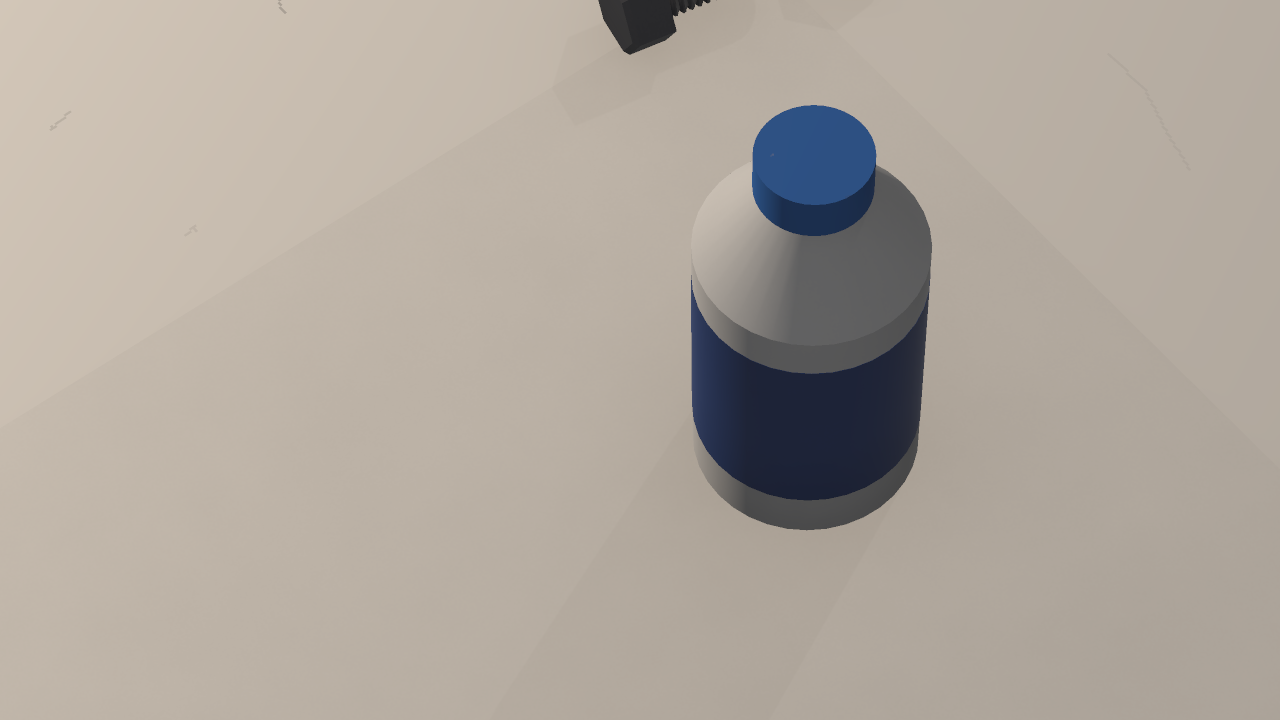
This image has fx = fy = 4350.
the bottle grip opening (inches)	2
